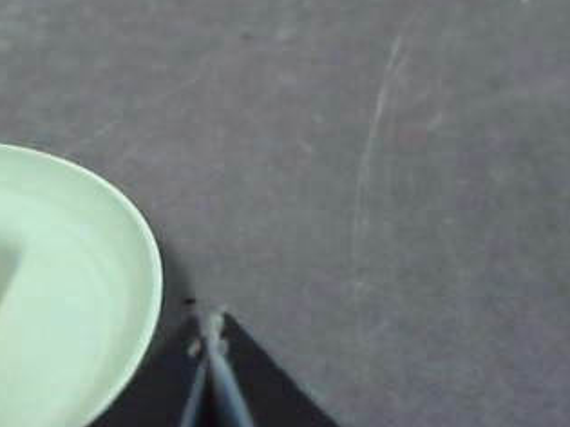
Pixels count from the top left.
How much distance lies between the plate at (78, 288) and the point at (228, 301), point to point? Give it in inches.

2.3 in

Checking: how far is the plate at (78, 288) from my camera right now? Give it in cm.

30.7 cm

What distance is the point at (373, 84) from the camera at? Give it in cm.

46.3 cm

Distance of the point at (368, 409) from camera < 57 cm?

yes

